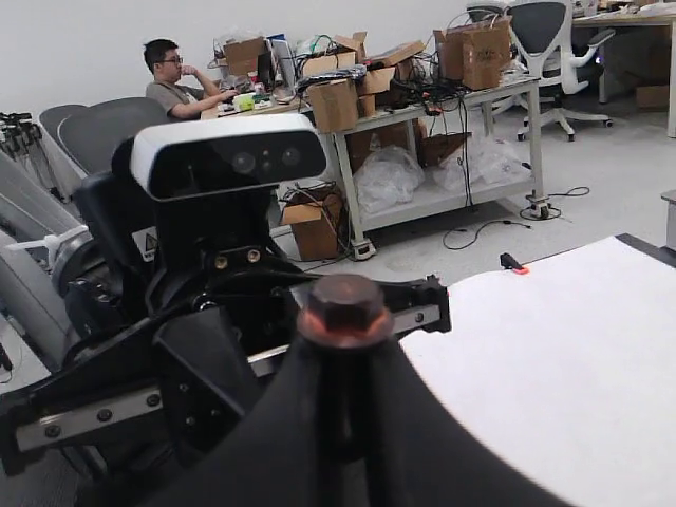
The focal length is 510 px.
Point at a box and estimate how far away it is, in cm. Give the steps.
Position in the image: (334, 97)
Opposite edges: (329, 81), (340, 130)
Size in pixels = √((340 - 329)² + (130 - 81)²) = 50 px
Actual size ≈ 20.2 cm
Depth = focal length · actual size / size in pixels = 510 · 20.2 / 50 = 206.0 cm
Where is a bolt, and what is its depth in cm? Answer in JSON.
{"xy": [53, 432], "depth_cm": 16.1}
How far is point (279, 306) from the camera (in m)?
0.200
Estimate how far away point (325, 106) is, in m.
2.159
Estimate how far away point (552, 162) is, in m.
3.267
